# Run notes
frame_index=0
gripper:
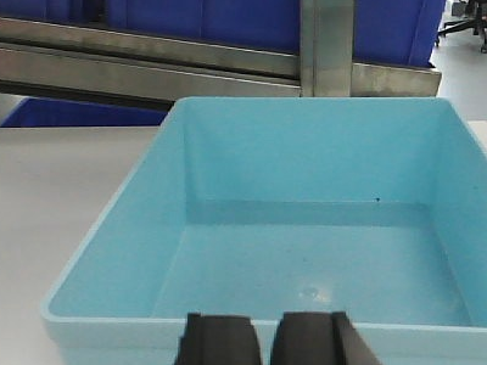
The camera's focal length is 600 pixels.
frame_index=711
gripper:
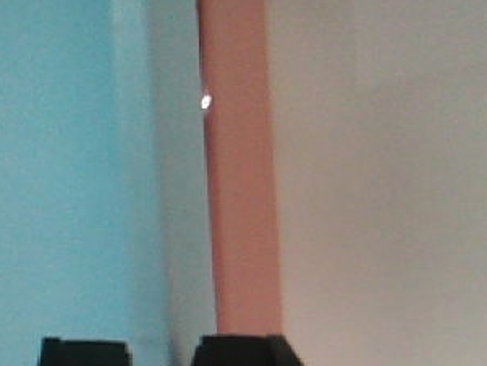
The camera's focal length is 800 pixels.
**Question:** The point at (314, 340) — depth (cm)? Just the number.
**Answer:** 37.7

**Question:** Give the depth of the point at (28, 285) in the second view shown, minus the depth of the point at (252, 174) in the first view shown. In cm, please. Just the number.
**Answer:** -34.6

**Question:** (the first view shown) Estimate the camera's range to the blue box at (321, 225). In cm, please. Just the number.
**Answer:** 52.1

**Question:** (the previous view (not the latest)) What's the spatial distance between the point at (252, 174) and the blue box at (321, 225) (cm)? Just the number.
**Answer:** 8.2

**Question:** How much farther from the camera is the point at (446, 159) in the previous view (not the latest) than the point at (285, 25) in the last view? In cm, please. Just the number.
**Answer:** 10.1

